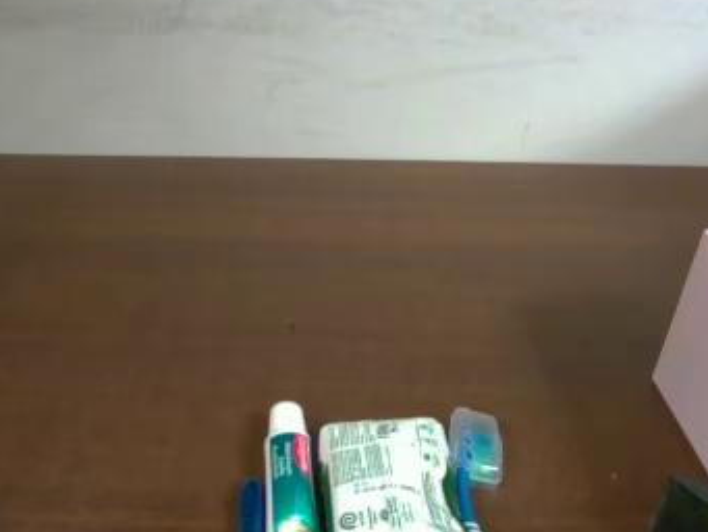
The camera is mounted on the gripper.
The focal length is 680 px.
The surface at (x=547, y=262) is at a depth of 19 inches.
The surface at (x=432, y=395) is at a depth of 14 inches.
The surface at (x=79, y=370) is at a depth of 14 inches.
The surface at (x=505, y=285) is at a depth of 18 inches.
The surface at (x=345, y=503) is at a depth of 10 inches.
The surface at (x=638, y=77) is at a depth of 23 inches.
